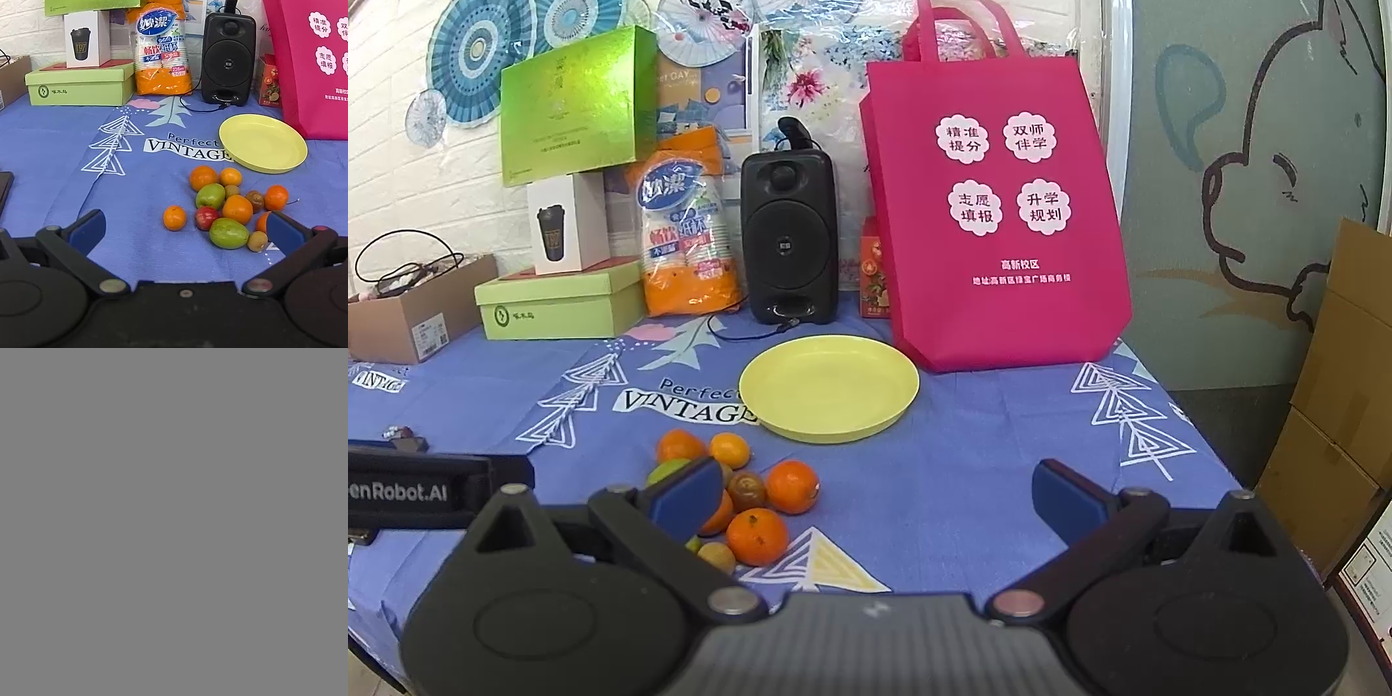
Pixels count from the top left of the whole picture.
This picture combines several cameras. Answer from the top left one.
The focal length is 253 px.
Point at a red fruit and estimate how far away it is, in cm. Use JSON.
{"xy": [206, 218], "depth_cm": 31.9}
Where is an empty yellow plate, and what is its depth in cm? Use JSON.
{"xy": [263, 143], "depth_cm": 50.5}
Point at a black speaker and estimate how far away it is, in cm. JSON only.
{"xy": [228, 59], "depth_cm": 56.6}
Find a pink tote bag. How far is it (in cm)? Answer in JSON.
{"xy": [325, 51], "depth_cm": 51.0}
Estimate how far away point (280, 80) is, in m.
0.559
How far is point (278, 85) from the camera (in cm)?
60.1
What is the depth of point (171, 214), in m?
0.318
